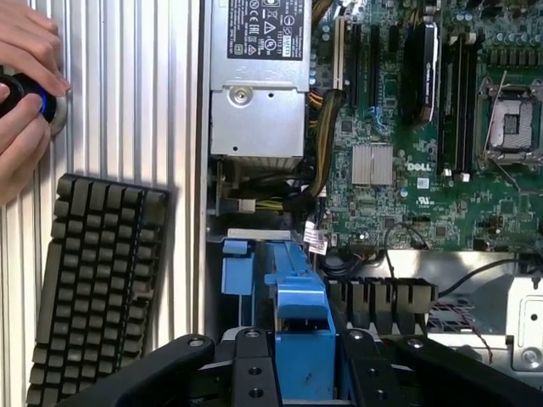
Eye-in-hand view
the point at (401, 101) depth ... 36.9cm
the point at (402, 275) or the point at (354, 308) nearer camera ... the point at (354, 308)
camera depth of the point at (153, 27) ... 39.1cm
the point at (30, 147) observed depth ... 33.9cm
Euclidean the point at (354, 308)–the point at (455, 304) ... 15.4cm
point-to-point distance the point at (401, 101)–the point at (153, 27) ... 30.1cm
